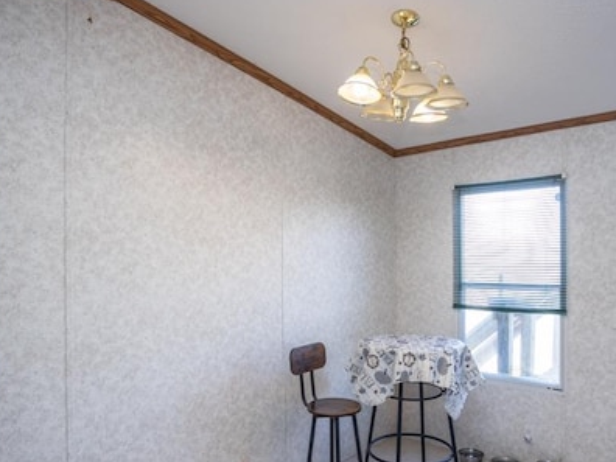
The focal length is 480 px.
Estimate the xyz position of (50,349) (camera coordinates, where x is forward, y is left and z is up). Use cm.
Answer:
(219, 111, -52)

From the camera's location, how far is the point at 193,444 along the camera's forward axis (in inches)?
104

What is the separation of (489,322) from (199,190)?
2.38 meters

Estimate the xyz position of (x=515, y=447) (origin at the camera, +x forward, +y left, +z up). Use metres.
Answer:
(3.30, -1.53, -1.59)

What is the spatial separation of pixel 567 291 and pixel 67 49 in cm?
322

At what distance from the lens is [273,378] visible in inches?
122

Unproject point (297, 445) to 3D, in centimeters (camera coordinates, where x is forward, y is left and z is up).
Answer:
(324, 6, -148)

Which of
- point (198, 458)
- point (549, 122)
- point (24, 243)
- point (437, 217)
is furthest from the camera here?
point (437, 217)

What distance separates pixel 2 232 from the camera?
2.11 meters

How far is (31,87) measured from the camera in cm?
222

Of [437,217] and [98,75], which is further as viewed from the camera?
[437,217]

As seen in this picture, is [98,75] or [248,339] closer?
[98,75]

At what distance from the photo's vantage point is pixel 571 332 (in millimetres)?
3105

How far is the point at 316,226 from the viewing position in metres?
3.48

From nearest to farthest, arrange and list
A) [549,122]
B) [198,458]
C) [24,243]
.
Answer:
[24,243] < [198,458] < [549,122]

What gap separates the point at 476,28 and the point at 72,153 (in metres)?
2.01

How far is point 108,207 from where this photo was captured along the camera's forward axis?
242 centimetres

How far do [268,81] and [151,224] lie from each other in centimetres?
125

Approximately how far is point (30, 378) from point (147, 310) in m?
0.57

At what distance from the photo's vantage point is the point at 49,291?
2.21 m

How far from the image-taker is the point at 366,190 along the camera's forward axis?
3907mm

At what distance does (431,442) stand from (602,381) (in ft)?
4.88

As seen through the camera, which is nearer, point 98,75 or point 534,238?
point 98,75
